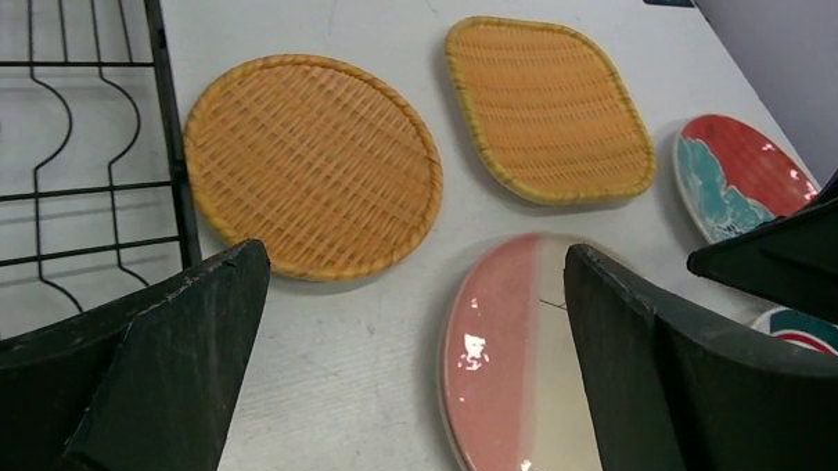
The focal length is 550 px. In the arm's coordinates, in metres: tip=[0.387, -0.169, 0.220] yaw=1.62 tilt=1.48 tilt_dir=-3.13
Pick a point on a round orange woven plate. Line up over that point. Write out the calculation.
Round orange woven plate: pixel (315, 165)
Where the gripper would land: (277, 408)
Gap right in the picture ≈ -0.002 m
Gap up in the picture ≈ 0.159 m
Picture right, in the arm's axes = (cos(yaw), sin(yaw)) = (cos(1.62), sin(1.62)) = (-0.049, 0.999)
Picture up, in the arm's axes = (-sin(yaw), cos(yaw)) = (-0.999, -0.049)
Move = gap right * picture right + gap up * picture up = -0.002 * (-0.049, 0.999) + 0.159 * (-0.999, -0.049) = (-0.159, -0.010) m
New position = tip + move = (0.387, -0.169) + (-0.159, -0.010) = (0.228, -0.179) m
Distance to move = sqrt((-0.159)^2 + (-0.010)^2) = 0.159 m
Lined up before the move (within 0.02 m)? 0.159 >= 0.02, so no
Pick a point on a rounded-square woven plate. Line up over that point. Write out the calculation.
Rounded-square woven plate: pixel (550, 108)
Where the gripper would land: (277, 408)
Gap right in the picture ≈ 0.202 m
Gap up in the picture ≈ 0.281 m
Picture right, in the arm's axes = (cos(yaw), sin(yaw)) = (cos(1.62), sin(1.62)) = (-0.049, 0.999)
Picture up, in the arm's axes = (-sin(yaw), cos(yaw)) = (-0.999, -0.049)
Move = gap right * picture right + gap up * picture up = 0.202 * (-0.049, 0.999) + 0.281 * (-0.999, -0.049) = (-0.291, 0.188) m
New position = tip + move = (0.387, -0.169) + (-0.291, 0.188) = (0.096, 0.019) m
Distance to move = sqrt((-0.291)^2 + 0.188^2) = 0.346 m
Lined up before the move (within 0.02 m)? 0.346 >= 0.02, so no
